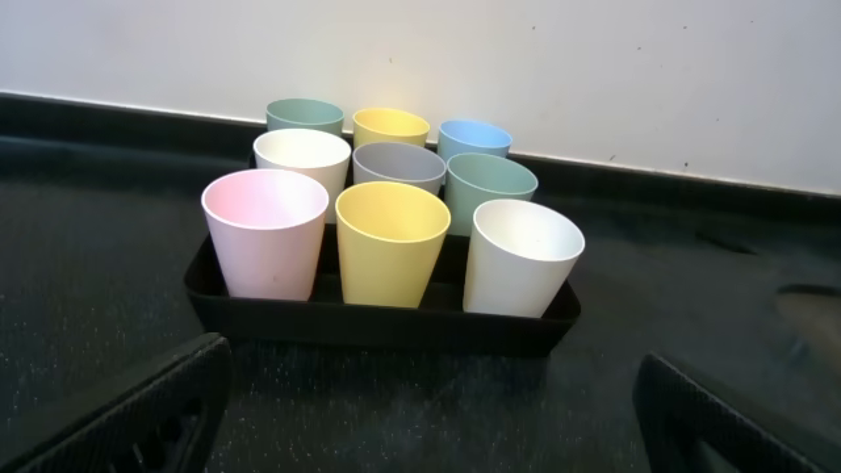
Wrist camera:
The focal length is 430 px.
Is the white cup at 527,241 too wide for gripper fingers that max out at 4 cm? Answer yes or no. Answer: Yes
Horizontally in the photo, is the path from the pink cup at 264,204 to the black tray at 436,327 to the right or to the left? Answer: Right
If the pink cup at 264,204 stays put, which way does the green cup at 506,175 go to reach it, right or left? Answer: Left
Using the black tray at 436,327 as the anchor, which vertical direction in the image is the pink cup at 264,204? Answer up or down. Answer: Up
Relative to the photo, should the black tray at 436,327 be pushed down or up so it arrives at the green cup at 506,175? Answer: Up
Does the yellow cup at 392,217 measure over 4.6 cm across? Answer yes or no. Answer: Yes
